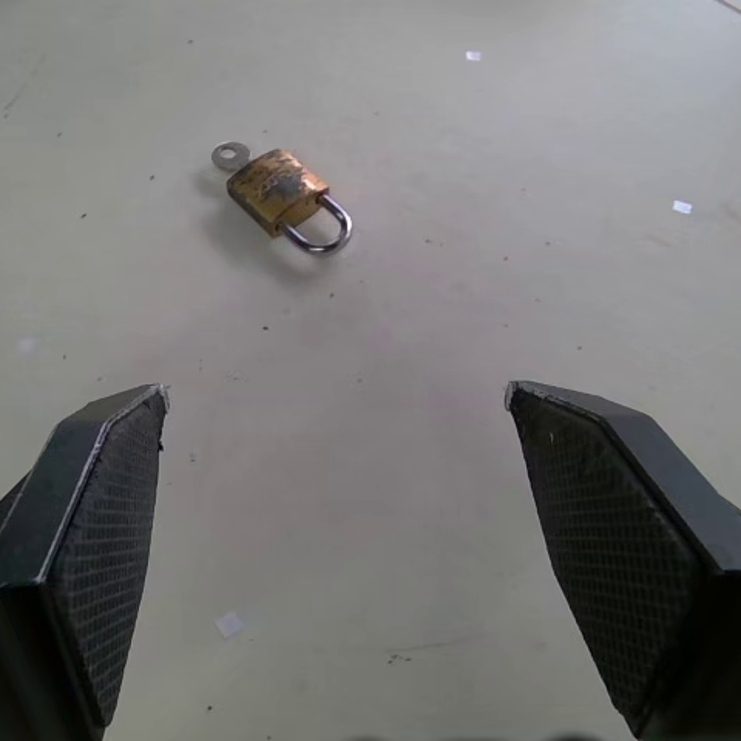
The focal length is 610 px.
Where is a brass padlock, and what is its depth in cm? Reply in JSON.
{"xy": [281, 187], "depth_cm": 17.3}
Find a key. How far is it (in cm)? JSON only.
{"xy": [226, 156], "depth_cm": 19.2}
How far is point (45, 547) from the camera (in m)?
0.06
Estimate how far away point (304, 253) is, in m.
0.17
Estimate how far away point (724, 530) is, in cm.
6.0
